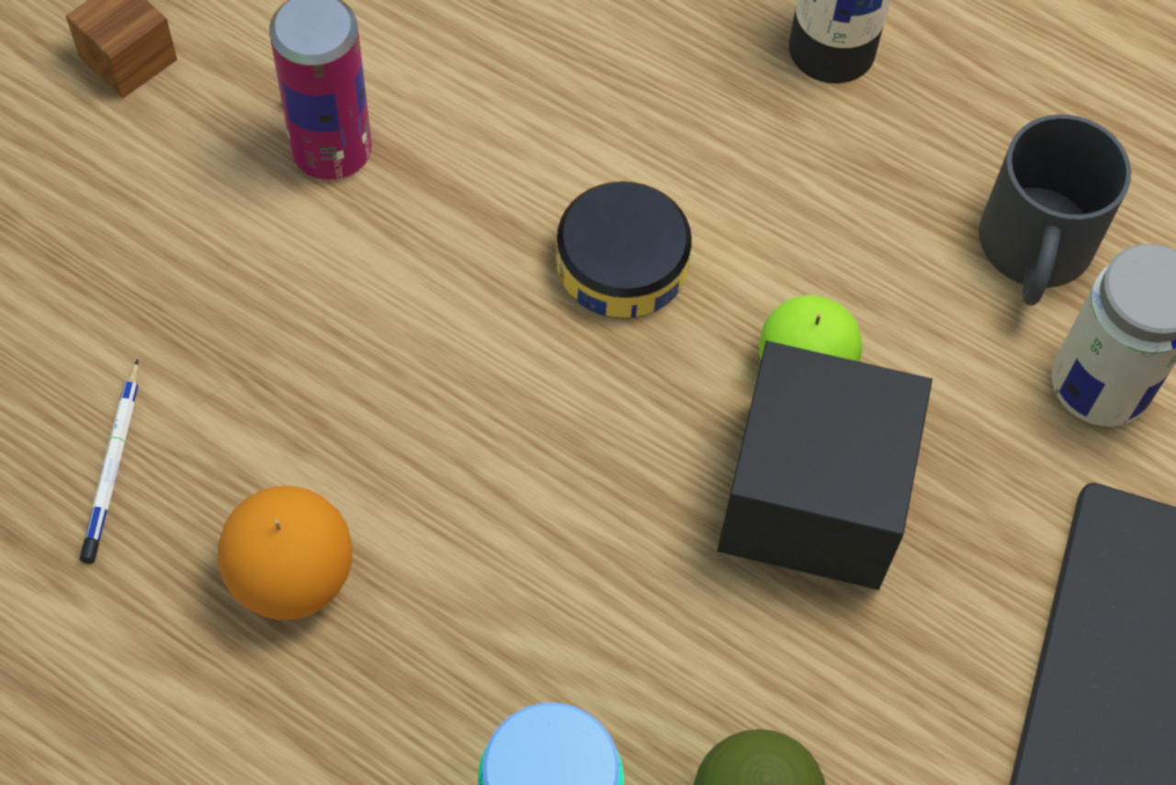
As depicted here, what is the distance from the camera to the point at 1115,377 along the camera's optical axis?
116.1 cm

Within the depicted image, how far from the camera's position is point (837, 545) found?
3.693ft

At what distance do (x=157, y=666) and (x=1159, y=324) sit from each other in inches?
23.77

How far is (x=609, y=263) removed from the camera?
48.16 inches

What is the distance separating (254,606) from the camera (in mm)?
1108

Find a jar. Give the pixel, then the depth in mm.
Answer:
(1121, 339), 1130 mm

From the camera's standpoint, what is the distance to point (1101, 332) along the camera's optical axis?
1139 millimetres

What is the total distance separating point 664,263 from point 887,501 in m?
0.222

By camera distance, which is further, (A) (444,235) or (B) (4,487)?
(A) (444,235)

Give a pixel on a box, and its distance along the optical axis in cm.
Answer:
(826, 465), 111.0 cm

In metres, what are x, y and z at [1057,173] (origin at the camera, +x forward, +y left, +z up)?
(1.277, -0.304, 0.142)

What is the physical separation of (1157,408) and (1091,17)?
0.302m

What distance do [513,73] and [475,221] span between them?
119mm

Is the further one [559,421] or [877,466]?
[559,421]

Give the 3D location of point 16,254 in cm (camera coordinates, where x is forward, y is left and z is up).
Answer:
(125.4, 36.4, 8.8)

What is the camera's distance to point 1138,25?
136.3cm

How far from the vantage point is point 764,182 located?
129.5 centimetres

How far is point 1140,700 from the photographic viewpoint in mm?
1130

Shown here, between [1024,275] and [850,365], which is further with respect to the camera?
[1024,275]
